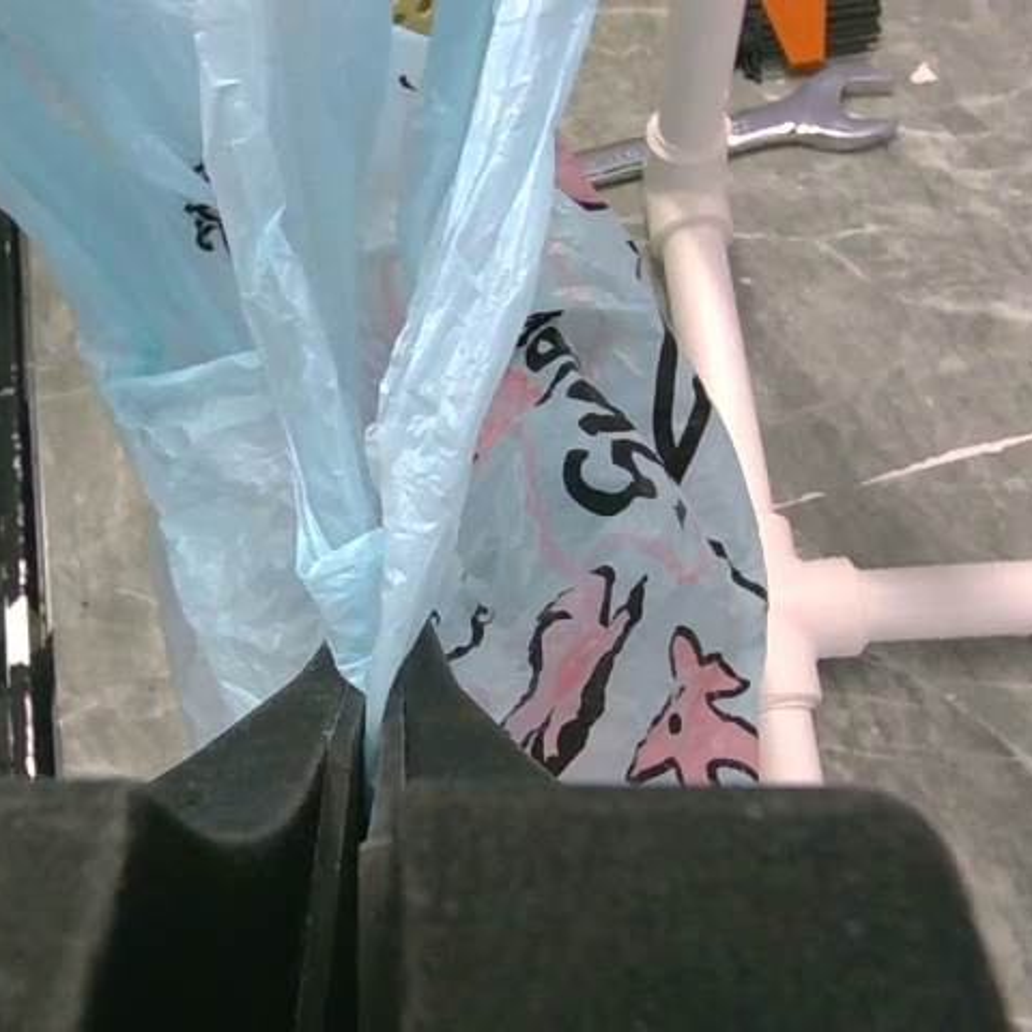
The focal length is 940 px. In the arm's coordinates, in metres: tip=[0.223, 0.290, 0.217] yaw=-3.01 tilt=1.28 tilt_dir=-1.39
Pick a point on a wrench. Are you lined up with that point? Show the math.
Wrench: at (803, 119)
Spot straight below the gripper: (387, 628)
Error right in the picture ≈ 0.145 m
Error up in the picture ≈ 0.284 m
Picture right, in the arm's axes = (cos(yaw), sin(yaw)) = (cos(-3.01), sin(-3.01)) = (-0.991, -0.131)
Picture up, in the arm's axes = (-sin(yaw), cos(yaw)) = (0.131, -0.991)
Move = error right × picture right + error up × picture up = 0.145 × (-0.991, -0.131) + 0.284 × (0.131, -0.991) = (-0.106, -0.300) m
Target = tip + move = (0.223, 0.290) + (-0.106, -0.300) = (0.117, -0.010) m
Distance to move = √((-0.106)² + (-0.300)²) = 0.318 m
Lined up (within 0.02 m)? 0.318 ≥ 0.02, so no
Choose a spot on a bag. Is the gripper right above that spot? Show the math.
Bag: at (441, 360)
Spot straight below the gripper: (387, 628)
Error right in the picture ≈ 0.018 m
Error up in the picture ≈ 0.013 m
Picture right, in the arm's axes = (cos(yaw), sin(yaw)) = (cos(-3.01), sin(-3.01)) = (-0.991, -0.131)
Picture up, in the arm's axes = (-sin(yaw), cos(yaw)) = (0.131, -0.991)
Move = error right × picture right + error up × picture up = 0.018 × (-0.991, -0.131) + 0.013 × (0.131, -0.991) = (-0.016, -0.015) m
Target = tip + move = (0.223, 0.290) + (-0.016, -0.015) = (0.207, 0.275) m
Distance to move = √((-0.016)² + (-0.015)²) = 0.022 m
Lined up (within 0.02 m)? 0.022 ≥ 0.02, so no
